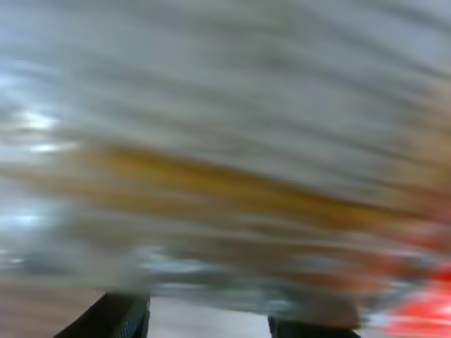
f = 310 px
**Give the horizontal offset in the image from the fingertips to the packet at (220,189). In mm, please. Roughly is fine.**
Right: 3 mm.

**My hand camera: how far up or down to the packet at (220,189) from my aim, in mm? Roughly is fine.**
Up: 33 mm.

